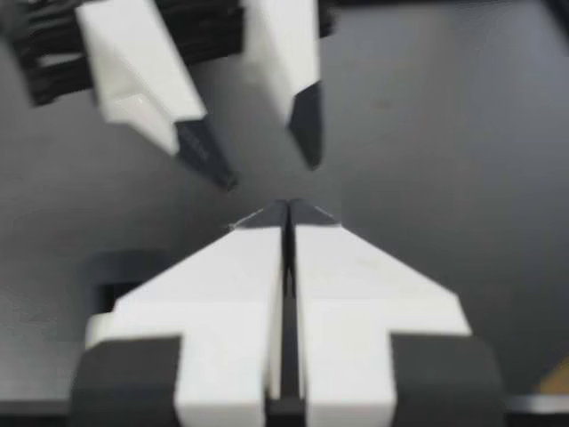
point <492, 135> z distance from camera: 487 mm
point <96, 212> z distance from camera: 428 mm
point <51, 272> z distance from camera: 397 mm
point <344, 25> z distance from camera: 573 mm
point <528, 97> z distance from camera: 518 mm
